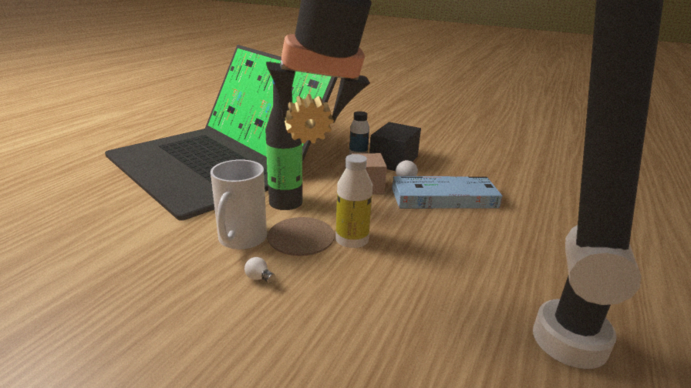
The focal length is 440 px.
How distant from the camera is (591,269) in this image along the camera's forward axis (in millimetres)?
439

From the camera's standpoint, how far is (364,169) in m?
0.639

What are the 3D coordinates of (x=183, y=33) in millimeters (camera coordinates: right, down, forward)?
(-875, -871, 2405)

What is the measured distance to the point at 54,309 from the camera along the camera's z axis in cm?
54.0

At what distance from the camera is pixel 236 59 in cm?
105.3

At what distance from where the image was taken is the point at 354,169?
62.9cm

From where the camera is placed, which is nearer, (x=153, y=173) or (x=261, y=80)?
(x=153, y=173)

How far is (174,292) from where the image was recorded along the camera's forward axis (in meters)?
0.576

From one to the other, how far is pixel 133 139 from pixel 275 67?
27.84 inches

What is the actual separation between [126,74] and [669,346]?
5.496 feet

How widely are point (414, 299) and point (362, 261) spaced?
0.103 m

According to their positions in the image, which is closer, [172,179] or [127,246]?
[127,246]

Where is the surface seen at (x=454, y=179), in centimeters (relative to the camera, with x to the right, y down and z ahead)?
(20.7, -2.7, 84.4)

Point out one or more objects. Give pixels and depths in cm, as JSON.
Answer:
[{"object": "box", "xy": [396, 143], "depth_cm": 90.3}, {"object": "bottle", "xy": [283, 160], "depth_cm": 72.7}, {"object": "laptop", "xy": [221, 140], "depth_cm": 101.6}, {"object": "bulb", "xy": [258, 270], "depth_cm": 58.6}]

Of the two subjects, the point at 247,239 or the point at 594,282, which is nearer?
the point at 594,282

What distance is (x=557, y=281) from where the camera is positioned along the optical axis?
62.5 cm

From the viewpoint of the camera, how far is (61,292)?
0.568m

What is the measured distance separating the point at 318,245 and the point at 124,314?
0.273 meters
